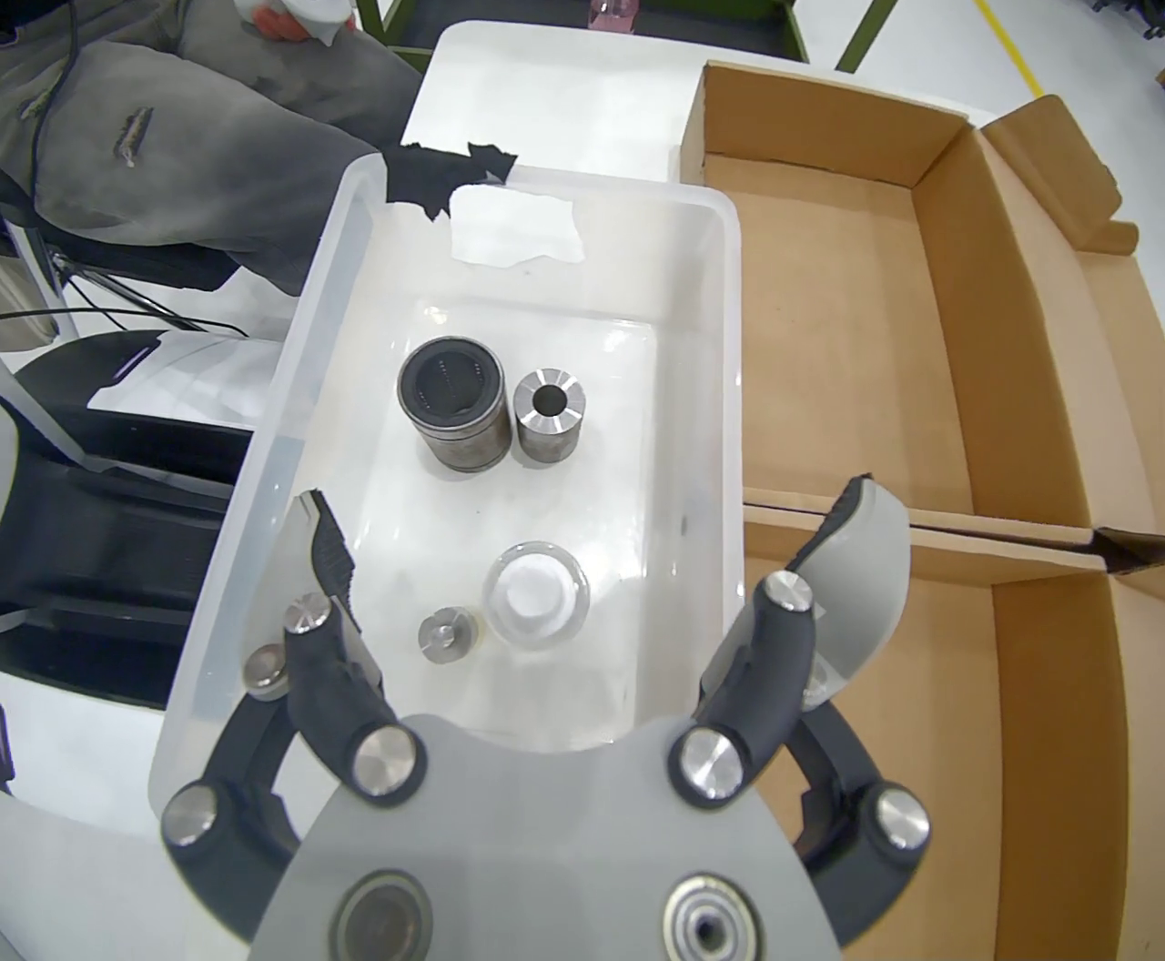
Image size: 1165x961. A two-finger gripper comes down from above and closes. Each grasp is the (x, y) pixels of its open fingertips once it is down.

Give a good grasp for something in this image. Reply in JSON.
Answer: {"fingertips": [[397, 435], [523, 382]]}

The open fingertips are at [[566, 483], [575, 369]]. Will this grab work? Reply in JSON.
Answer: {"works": true}

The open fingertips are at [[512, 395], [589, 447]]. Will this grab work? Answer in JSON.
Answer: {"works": false, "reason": "blocked"}

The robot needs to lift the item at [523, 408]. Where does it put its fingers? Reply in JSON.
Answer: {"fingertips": [[541, 362], [548, 488]]}

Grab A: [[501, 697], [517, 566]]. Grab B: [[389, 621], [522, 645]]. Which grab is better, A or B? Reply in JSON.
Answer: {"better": "B", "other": "misses"}

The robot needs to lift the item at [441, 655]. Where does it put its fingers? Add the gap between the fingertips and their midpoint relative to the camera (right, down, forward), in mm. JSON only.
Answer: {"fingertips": [[444, 587], [468, 678]], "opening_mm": 47, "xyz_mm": [-59, 87, 223]}

